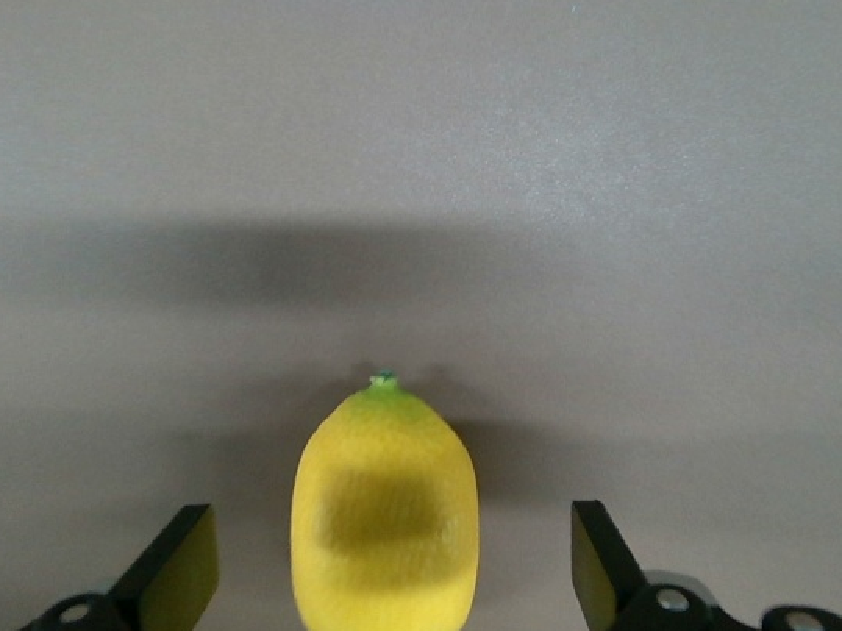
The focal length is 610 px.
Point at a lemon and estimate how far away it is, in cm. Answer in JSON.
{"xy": [385, 538], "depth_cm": 17.4}
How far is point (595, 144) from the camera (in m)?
0.203
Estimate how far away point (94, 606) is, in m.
0.105
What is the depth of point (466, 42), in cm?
19.9
